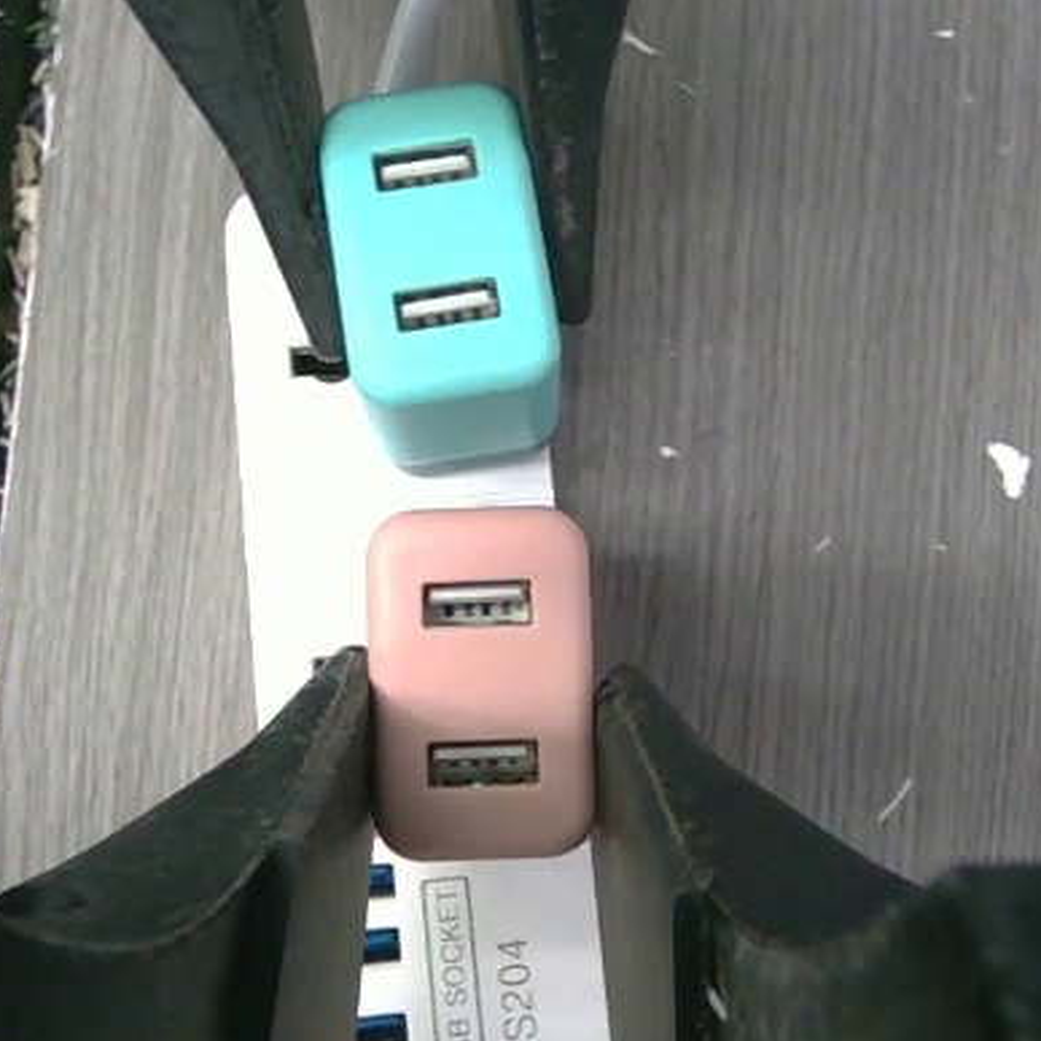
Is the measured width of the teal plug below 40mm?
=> Yes
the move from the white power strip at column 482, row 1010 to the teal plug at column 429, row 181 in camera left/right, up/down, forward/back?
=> Left 6mm, up 115mm, back 33mm
